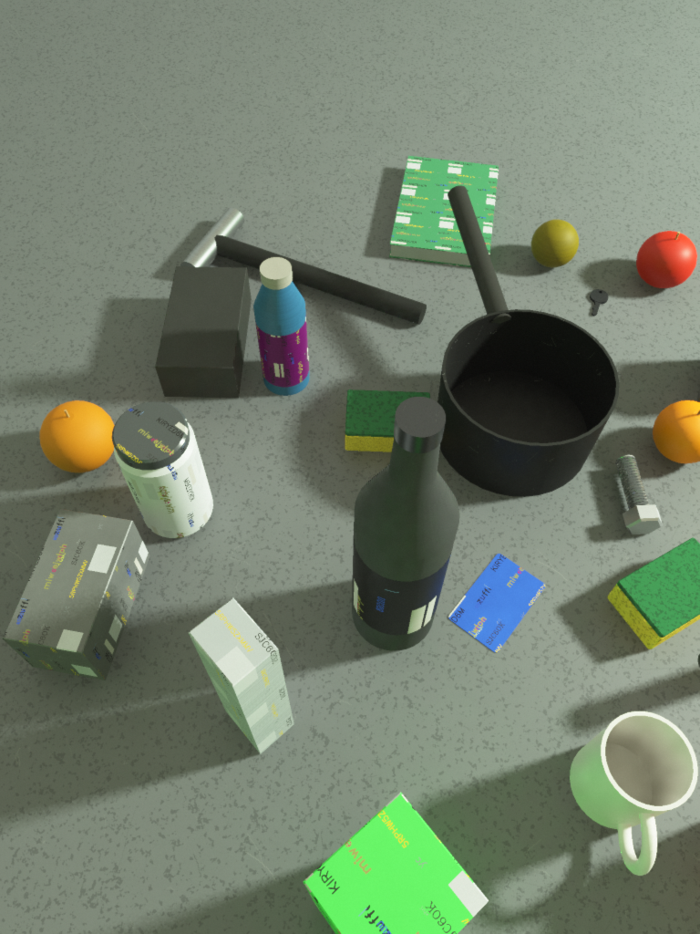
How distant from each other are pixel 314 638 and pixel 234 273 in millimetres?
428

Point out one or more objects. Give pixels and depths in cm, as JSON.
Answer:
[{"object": "card", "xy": [497, 602], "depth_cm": 70.8}, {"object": "pot", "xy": [519, 387], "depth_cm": 84.3}]

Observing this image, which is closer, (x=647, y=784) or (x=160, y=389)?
(x=647, y=784)

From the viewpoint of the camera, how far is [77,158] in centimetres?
106.3

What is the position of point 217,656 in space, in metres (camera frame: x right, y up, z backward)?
(-0.085, -0.121, -0.485)

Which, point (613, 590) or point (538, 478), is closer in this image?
point (613, 590)

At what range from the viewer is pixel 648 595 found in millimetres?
674

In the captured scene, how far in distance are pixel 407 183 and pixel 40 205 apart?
1.599 feet

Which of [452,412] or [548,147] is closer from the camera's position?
[452,412]

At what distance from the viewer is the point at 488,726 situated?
2.125ft

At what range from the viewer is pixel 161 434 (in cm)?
64.3

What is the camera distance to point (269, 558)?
2.400 feet

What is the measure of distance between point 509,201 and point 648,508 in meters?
0.50

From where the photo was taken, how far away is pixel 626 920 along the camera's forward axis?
57.1 cm

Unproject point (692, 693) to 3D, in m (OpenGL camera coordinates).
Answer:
(0.299, -0.198, -0.664)

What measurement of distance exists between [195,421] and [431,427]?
430mm

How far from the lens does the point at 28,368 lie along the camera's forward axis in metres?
0.86

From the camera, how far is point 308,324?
897 mm
